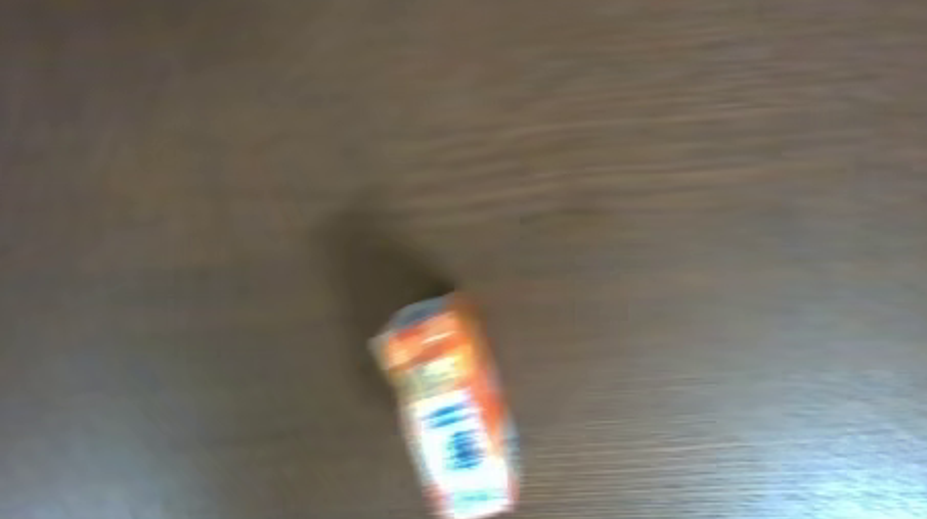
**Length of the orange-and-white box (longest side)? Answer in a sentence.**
My estimate is 3.0 inches.

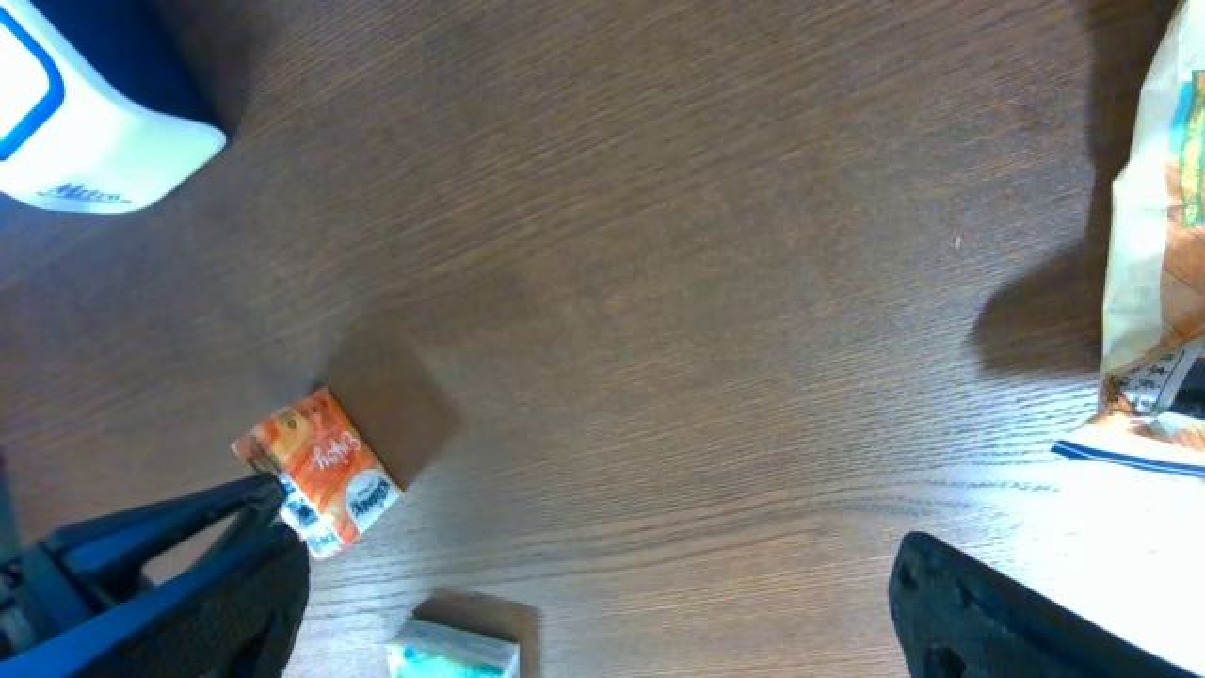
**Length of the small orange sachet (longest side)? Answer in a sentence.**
My estimate is 2.9 inches.

